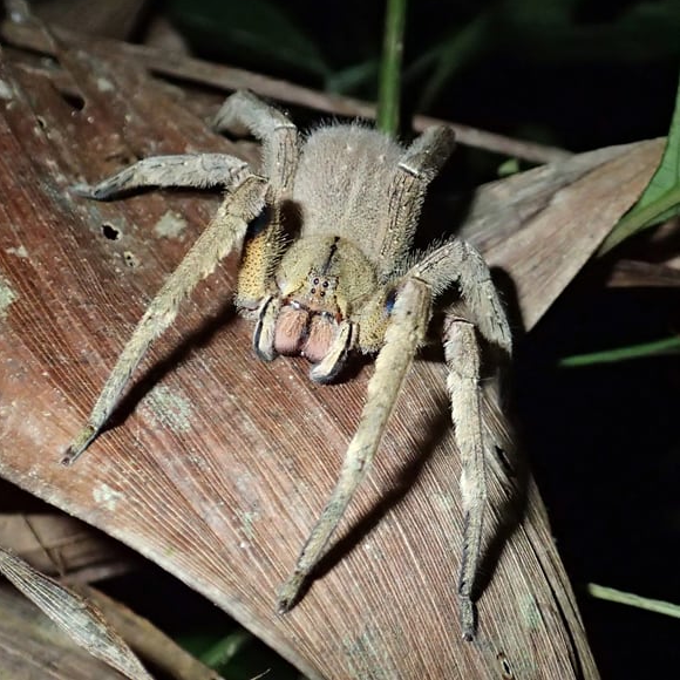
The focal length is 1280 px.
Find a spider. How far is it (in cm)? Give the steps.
Pixel: (331, 287)
Edge pixels: (223, 104), (471, 634)
Apparent span = √((471 - 223)² + (634 - 104)²) = 585 px
Actual span ≈ 8.0 cm
Depth = focal length · actual span / apparent span = 1280 · 8.0 / 585 = 17.5 cm
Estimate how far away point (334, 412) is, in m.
0.16
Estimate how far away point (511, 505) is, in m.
0.16
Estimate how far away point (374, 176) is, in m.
0.19
